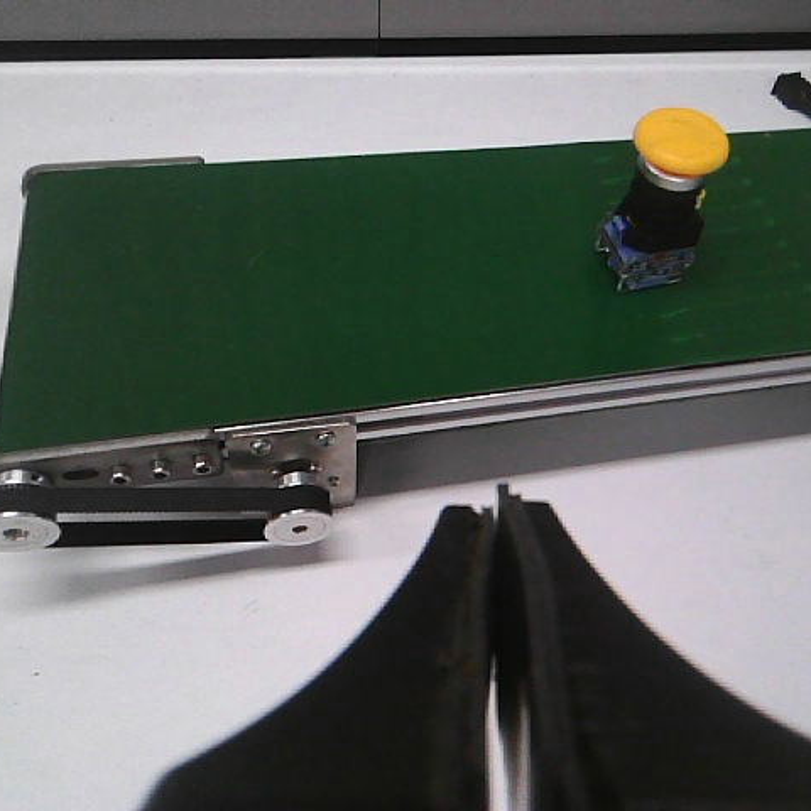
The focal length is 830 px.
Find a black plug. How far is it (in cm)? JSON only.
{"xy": [791, 88], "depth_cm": 59.0}
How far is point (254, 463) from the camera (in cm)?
32.4
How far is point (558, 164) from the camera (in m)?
0.422
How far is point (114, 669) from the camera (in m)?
0.321
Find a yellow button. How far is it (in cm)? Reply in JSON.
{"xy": [680, 139], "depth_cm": 32.5}
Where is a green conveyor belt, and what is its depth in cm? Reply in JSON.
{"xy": [191, 296], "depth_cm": 34.8}
